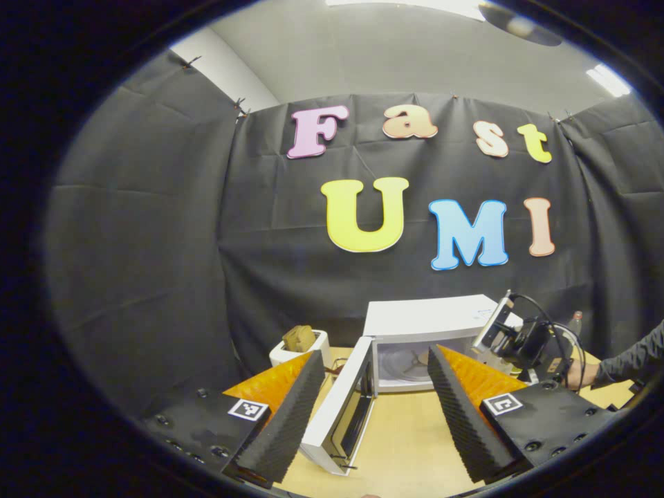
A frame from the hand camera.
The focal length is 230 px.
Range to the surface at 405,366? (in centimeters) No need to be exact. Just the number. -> 62
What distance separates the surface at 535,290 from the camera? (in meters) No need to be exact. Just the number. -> 0.69
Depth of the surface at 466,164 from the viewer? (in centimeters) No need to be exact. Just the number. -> 79
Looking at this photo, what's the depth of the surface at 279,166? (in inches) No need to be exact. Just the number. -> 36
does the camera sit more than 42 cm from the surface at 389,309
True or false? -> True.
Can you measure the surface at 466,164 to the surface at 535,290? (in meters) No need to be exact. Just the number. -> 0.76
